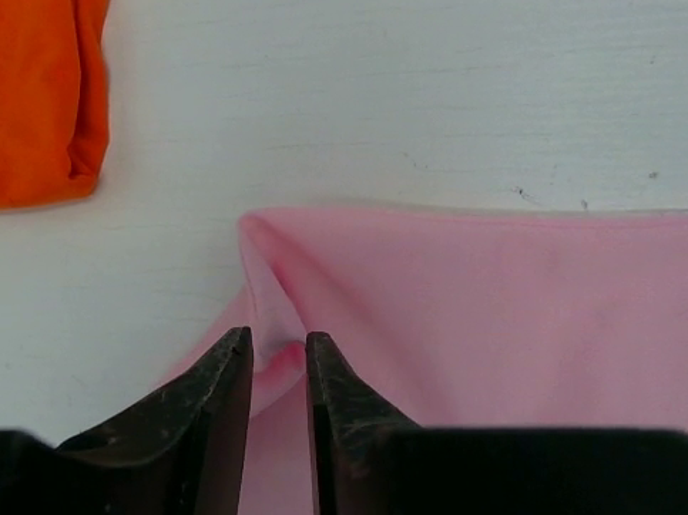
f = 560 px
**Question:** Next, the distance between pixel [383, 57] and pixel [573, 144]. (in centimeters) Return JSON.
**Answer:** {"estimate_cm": 6.7}

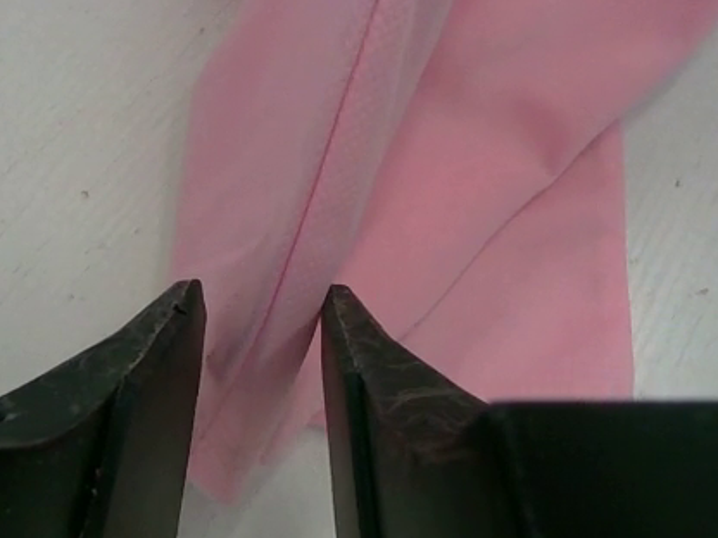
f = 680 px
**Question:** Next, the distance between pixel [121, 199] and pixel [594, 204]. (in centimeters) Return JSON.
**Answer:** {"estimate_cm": 15.7}

